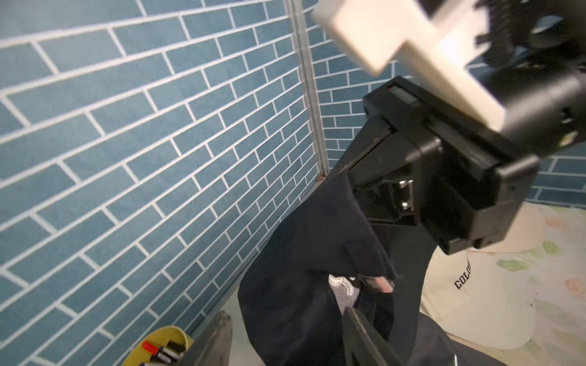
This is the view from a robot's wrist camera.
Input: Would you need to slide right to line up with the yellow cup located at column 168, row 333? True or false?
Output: False.
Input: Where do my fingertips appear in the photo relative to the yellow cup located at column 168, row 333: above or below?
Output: Above.
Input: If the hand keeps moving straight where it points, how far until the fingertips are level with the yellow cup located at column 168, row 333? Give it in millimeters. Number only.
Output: 156
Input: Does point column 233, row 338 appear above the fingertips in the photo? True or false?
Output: False.
